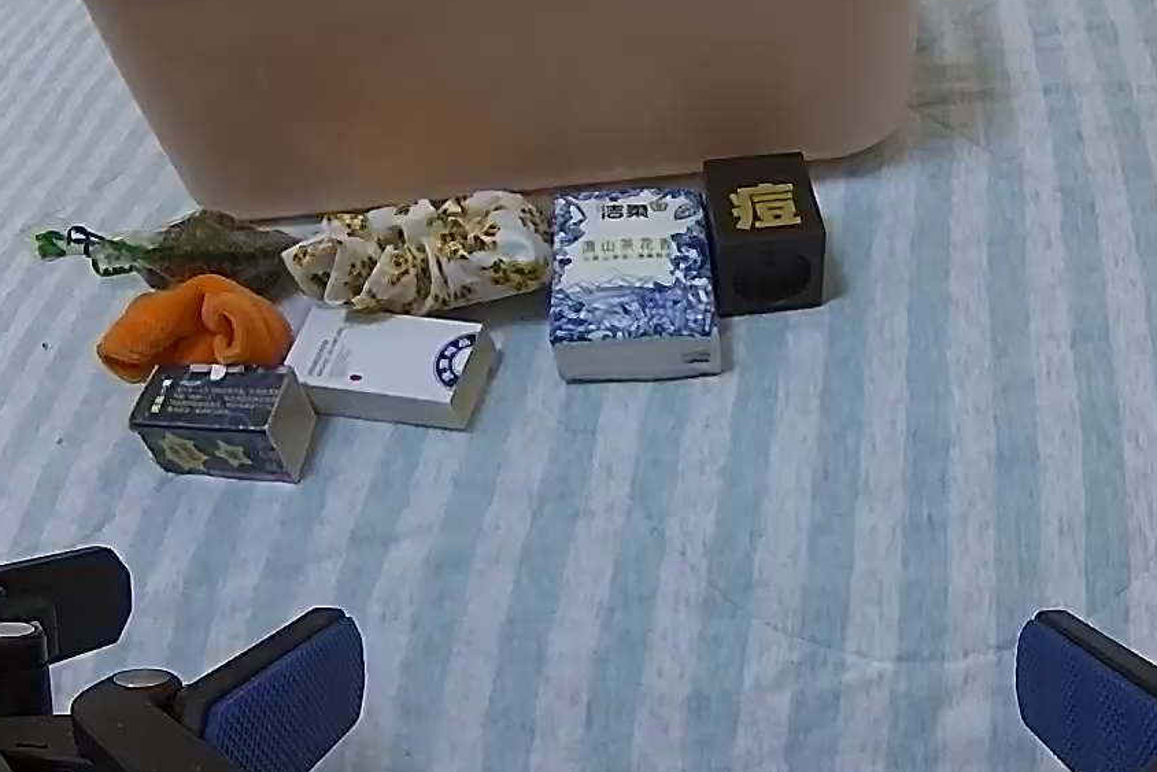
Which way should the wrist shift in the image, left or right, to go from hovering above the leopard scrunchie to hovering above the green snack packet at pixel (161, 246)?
left

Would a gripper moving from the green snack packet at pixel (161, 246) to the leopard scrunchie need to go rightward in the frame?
yes

